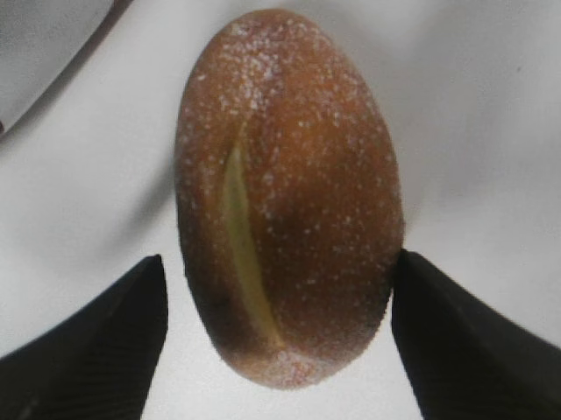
Prompt: Please estimate how far the bread @ [289, 197] lies from point [279, 306]. Answer in cm. Digits only.
Response: 2.8

Prompt: Please give distance of point [145, 135] from point [270, 251]. Answer in cm. Digits only.
Response: 10.0

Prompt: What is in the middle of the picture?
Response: It is an oval brown object that looks like a bread roll.

Prompt: Which has the lower depth value, point [172, 215] or point [279, 306]?
Response: point [279, 306]

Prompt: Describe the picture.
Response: A brown, oval bread roll, or something made to look like one, with a pale slit along it is between two dark gripper fingers over a whitish surface, with part of a grey object at the top left.

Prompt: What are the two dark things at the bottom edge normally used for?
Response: Gripping and holding objects.

